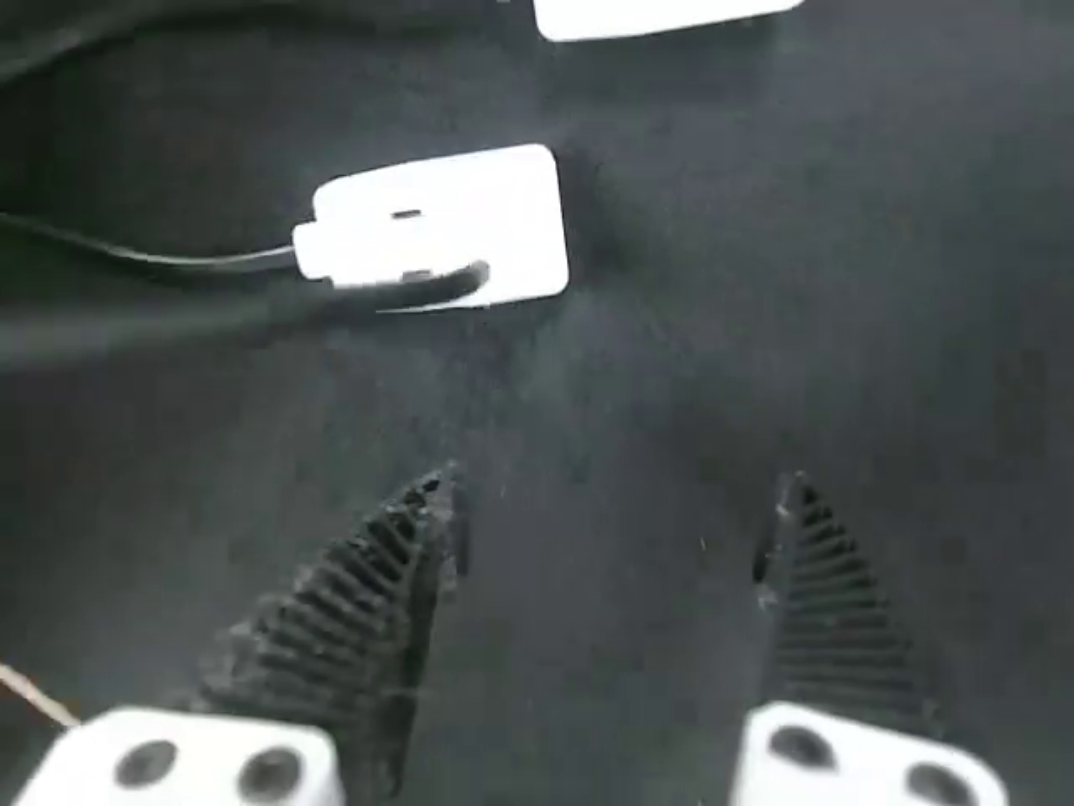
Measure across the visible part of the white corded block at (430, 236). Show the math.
Actual size ≈ 5.8 cm
Edge pixels: (297, 256), (561, 217)
Apparent size = √((561 - 297)² + (256 - 217)²) = 267 px
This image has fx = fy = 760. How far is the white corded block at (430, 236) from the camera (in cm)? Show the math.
Distance = focal length × actual size / apparent size = 760 × 5.8 / 267 = 16.5 cm
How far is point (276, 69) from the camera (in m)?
0.158
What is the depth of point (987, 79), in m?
0.162
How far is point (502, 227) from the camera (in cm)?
16.4
